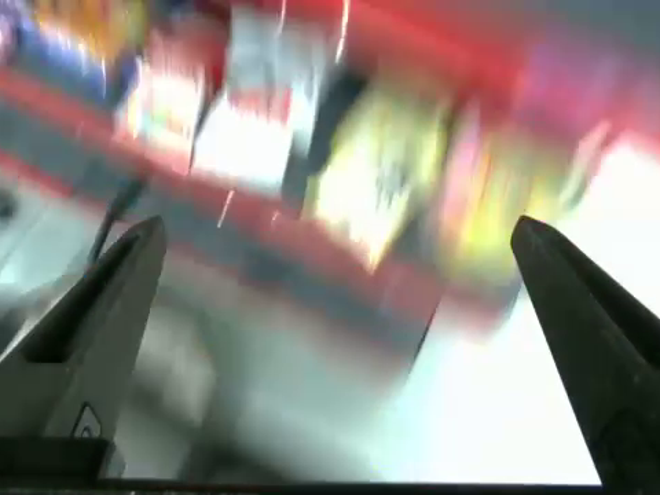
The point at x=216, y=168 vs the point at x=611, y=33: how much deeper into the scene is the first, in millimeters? 401 millimetres
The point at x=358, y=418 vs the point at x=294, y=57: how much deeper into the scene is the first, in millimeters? 346 millimetres
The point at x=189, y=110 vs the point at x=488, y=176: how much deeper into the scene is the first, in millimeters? 98 millimetres
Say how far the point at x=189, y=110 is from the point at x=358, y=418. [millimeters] 738 millimetres
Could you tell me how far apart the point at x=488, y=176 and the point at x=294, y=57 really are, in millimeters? 333 millimetres
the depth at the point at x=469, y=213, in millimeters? 603 millimetres
